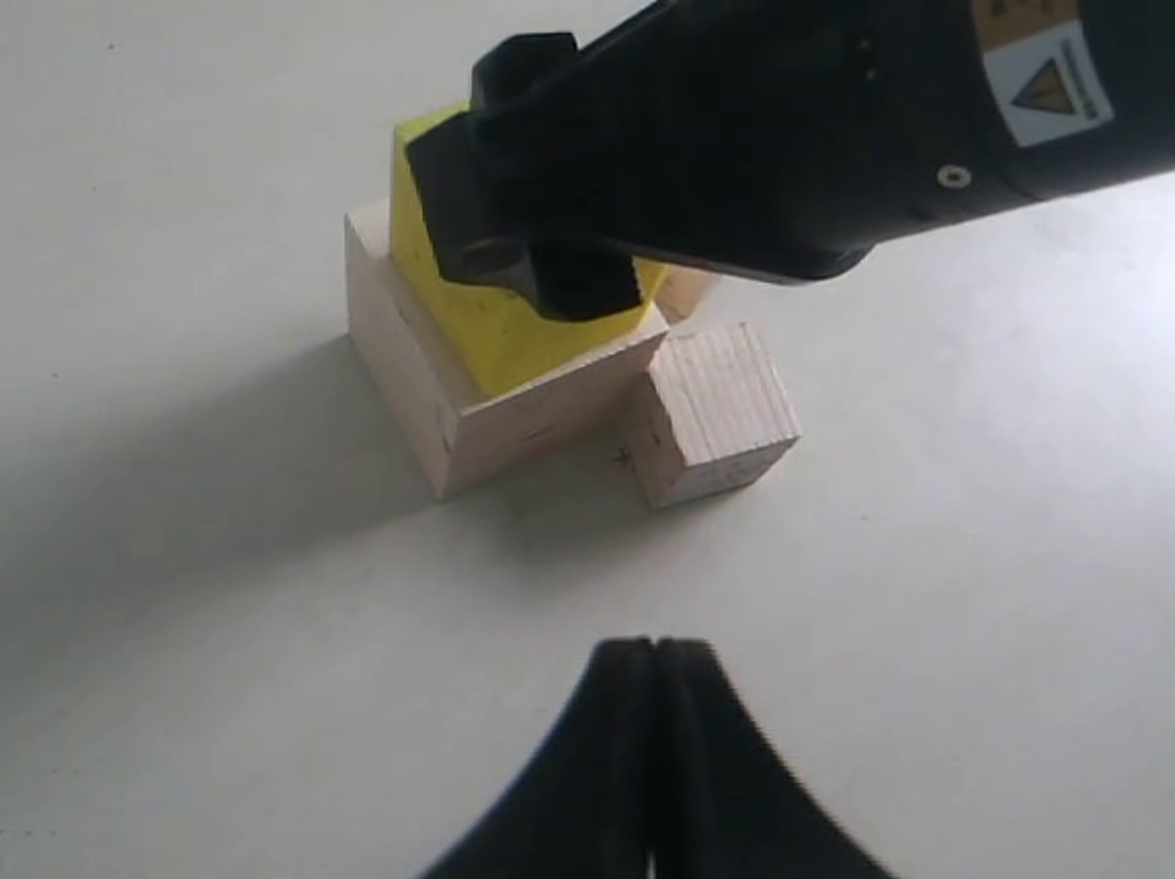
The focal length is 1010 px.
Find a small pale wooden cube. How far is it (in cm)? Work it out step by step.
Pixel: (708, 421)
Opposite edges: (626, 438), (782, 386)
Size in pixels = √((782 - 626)² + (438 - 386)²) = 164 px
Actual size ≈ 6.3 cm
Distance from the camera = focal length · actual size / size in pixels = 1010 · 6.3 / 164 = 38.8 cm
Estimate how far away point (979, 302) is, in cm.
48.2
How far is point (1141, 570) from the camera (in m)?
0.45
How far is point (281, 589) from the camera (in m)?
0.35
